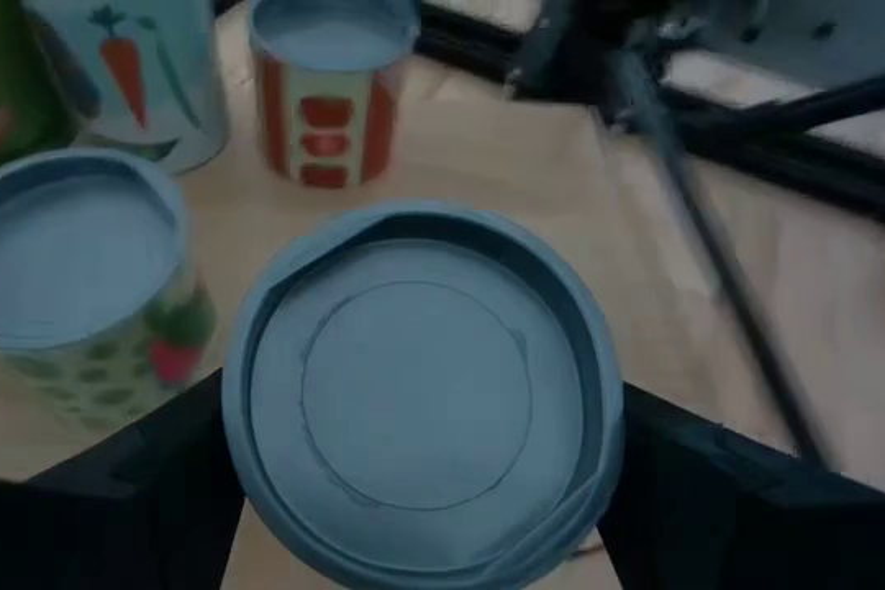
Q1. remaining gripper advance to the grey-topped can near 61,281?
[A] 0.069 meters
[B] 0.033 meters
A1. [B] 0.033 meters

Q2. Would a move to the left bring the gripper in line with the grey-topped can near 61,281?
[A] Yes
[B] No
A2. [A] Yes

